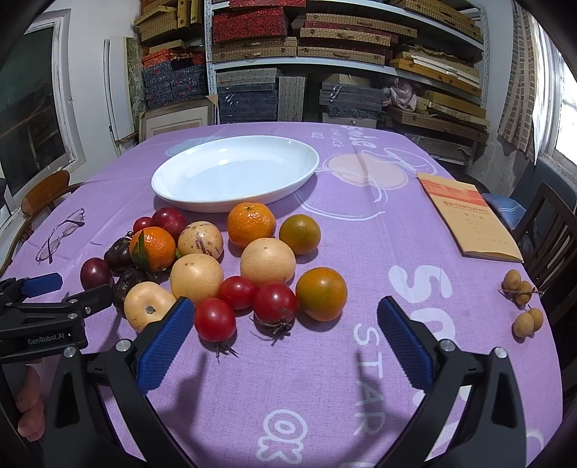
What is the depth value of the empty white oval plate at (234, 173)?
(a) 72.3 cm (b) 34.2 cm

(b)

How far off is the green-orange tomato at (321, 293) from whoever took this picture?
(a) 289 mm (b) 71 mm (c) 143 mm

(c)

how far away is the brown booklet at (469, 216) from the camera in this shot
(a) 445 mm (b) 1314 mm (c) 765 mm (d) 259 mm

(d)

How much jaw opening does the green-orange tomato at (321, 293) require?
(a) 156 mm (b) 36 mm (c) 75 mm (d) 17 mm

(b)

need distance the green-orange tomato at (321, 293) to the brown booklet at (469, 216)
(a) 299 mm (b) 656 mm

(a)

